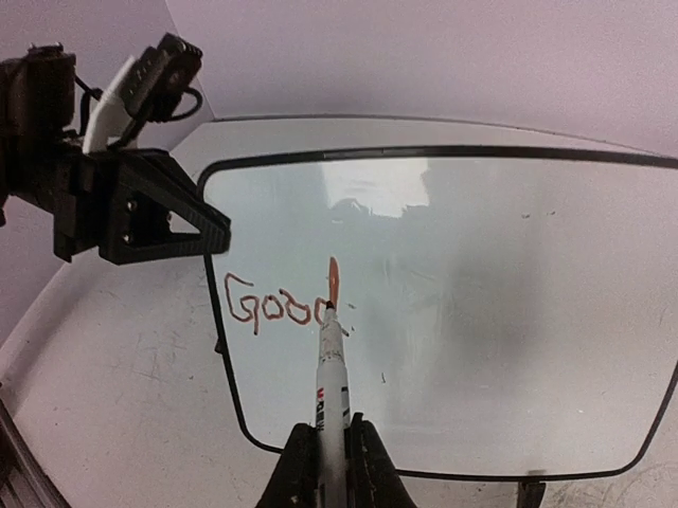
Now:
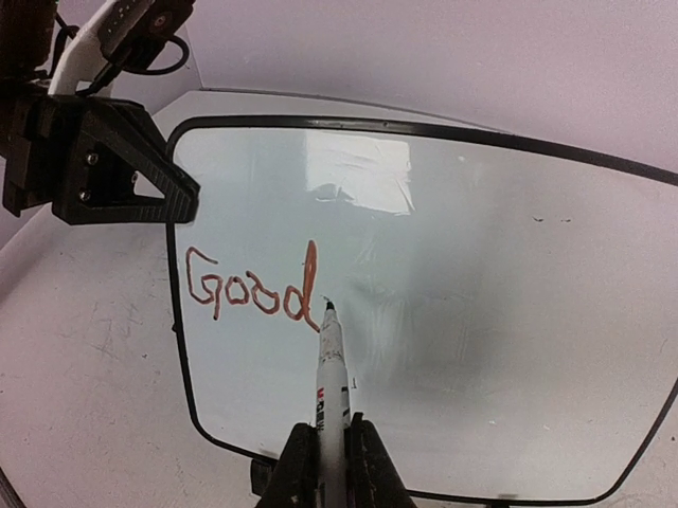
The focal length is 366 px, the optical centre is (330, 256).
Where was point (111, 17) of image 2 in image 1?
[131, 79]
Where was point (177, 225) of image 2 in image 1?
[214, 256]
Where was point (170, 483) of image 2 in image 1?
[225, 492]
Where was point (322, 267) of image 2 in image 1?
[347, 279]
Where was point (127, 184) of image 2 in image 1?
[163, 224]
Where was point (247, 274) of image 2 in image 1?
[280, 292]
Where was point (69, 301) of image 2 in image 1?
[113, 334]
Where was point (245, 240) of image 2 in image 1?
[277, 263]
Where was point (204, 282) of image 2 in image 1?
[243, 302]
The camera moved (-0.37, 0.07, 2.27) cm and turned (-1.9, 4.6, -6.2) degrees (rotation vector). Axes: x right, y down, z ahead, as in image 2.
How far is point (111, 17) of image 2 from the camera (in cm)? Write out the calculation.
Match in image 1: (131, 79)
Lens distortion: too large to triangulate
Depth: about 13.6 cm
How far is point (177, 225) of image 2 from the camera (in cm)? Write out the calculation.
Match in image 1: (214, 256)
Lens distortion: too large to triangulate
Depth: about 18.0 cm
